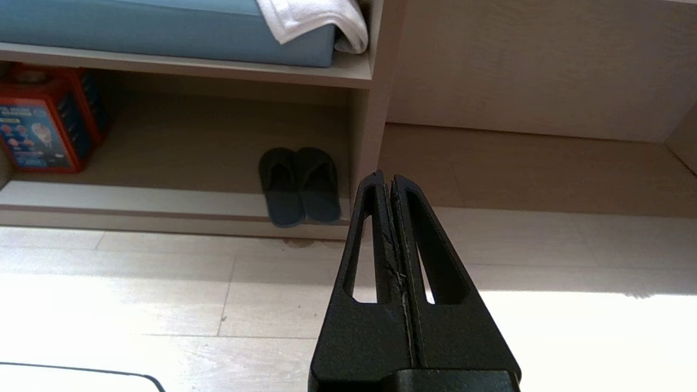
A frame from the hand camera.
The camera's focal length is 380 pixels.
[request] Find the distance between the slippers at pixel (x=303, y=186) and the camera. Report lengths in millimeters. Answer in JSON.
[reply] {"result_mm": 914}
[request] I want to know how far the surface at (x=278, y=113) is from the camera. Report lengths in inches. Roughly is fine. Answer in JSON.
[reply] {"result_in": 46}
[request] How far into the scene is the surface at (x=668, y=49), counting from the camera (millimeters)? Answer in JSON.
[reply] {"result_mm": 1147}
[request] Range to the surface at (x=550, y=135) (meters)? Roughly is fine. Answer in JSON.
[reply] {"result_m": 1.37}
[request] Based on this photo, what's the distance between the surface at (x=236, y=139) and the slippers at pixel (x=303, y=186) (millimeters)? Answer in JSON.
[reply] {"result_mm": 287}
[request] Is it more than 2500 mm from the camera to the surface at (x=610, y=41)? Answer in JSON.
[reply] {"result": false}
